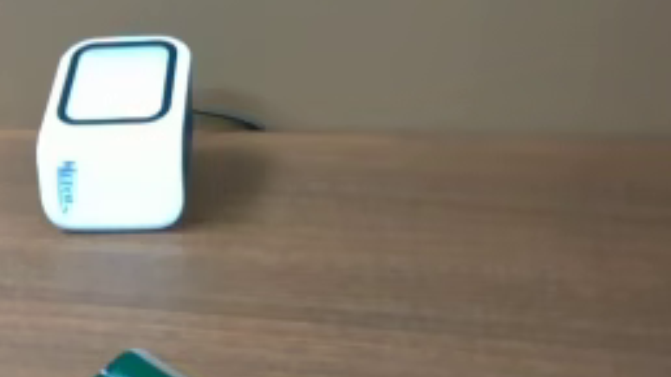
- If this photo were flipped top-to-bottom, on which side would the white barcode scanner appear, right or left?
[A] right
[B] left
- [B] left
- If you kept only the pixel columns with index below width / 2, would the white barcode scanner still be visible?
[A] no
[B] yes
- [B] yes
